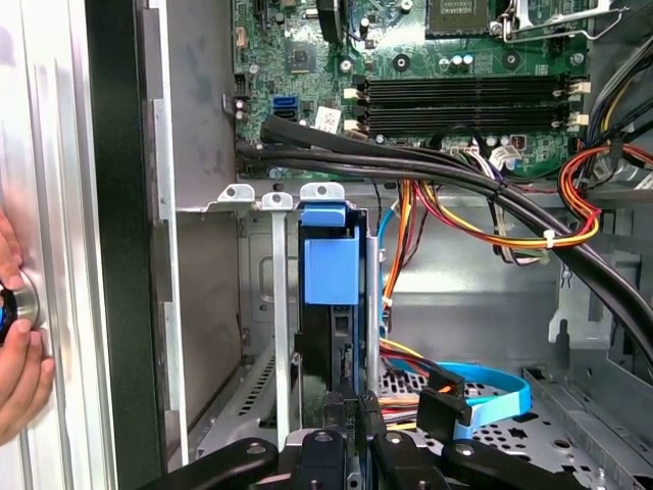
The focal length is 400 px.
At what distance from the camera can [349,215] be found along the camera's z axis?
0.16 metres

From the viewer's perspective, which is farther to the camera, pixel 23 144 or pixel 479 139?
pixel 23 144

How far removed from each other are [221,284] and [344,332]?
138 mm

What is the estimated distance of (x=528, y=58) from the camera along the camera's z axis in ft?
0.90

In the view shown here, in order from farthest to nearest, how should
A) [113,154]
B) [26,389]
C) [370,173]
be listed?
[26,389] → [370,173] → [113,154]

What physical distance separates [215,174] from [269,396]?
144mm

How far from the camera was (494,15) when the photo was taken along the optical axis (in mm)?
273

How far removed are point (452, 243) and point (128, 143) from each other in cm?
23.9

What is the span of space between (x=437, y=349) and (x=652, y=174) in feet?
0.60

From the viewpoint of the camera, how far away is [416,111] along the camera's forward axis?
0.922 ft

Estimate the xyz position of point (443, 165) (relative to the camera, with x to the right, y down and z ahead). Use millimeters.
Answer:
(66, -47, 228)

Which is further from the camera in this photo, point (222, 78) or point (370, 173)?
point (222, 78)

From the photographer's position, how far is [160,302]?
6.08 inches

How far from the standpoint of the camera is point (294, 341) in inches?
6.64

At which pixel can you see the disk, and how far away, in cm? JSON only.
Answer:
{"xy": [331, 305], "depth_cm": 16.5}

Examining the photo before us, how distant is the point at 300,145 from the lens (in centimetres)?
23.3

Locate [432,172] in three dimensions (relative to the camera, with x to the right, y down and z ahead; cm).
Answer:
(5.9, -4.4, 22.7)

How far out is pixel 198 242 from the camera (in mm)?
239
